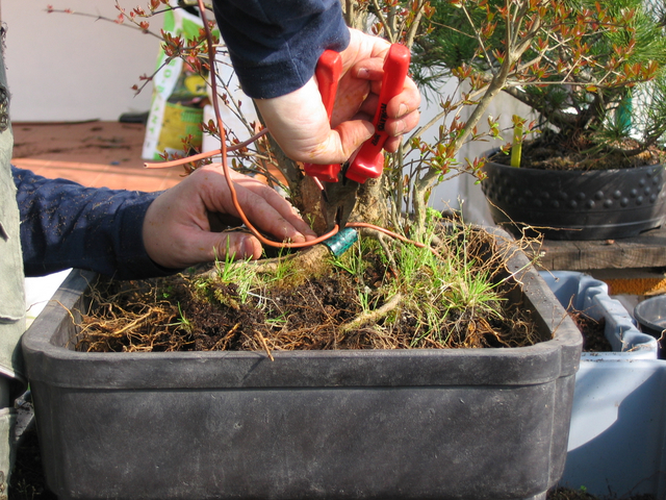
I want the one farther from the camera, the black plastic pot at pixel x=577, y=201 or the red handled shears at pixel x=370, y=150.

The black plastic pot.

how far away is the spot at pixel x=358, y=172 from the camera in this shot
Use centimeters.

76.7 cm.

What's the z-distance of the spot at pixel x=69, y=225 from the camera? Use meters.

0.863 m.

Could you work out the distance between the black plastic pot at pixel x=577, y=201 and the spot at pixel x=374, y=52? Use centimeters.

59.3 cm.

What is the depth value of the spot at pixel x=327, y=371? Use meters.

0.666 m.

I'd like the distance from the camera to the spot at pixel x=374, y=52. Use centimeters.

75.2 cm.

